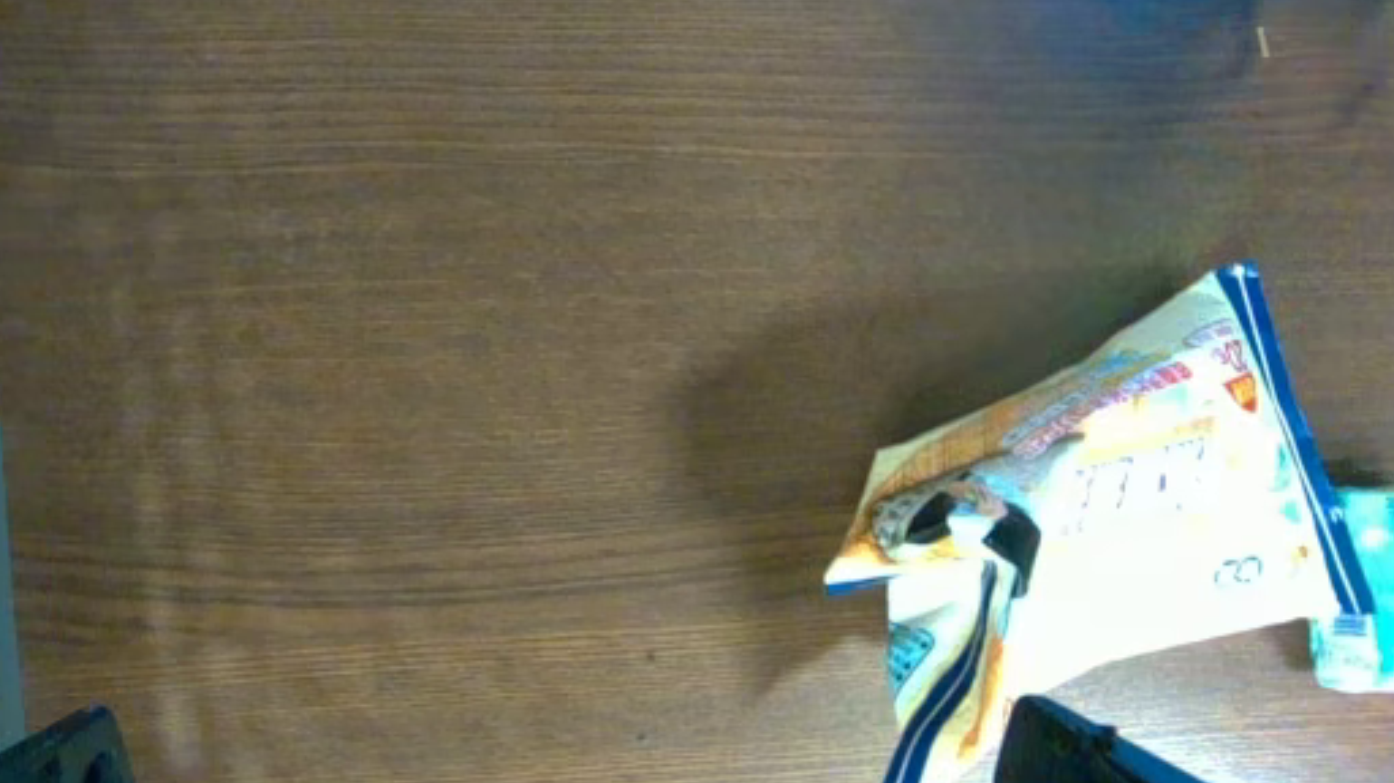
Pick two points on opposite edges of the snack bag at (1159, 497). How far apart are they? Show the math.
Actual span ≈ 16.8 cm
Edge pixels: (888, 612), (1309, 435)
Span in pixels = √((1309 − 888)² + (612 − 435)²) = 457 px
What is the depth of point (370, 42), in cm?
34.0
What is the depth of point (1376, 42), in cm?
37.9
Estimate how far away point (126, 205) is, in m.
0.324
